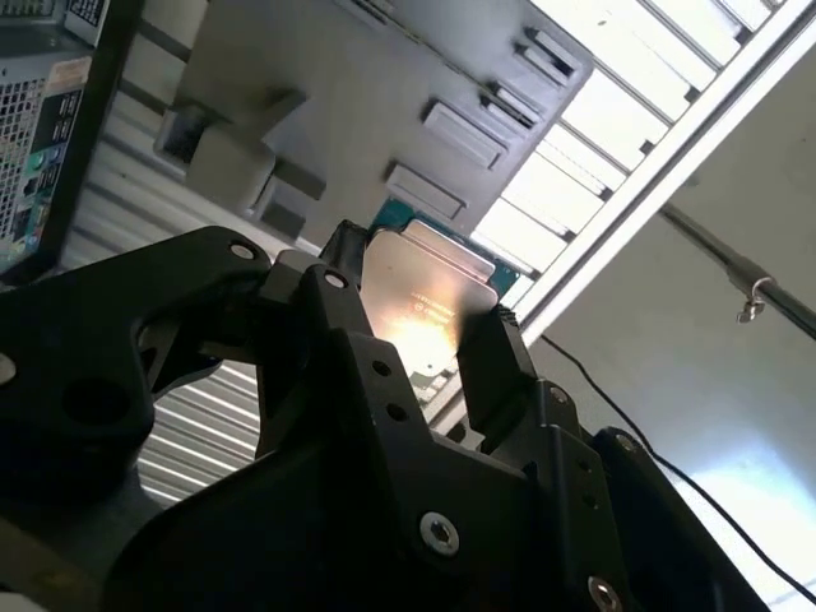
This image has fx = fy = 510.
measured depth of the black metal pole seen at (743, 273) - 52 centimeters
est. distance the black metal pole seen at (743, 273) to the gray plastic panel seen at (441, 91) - 39 centimeters
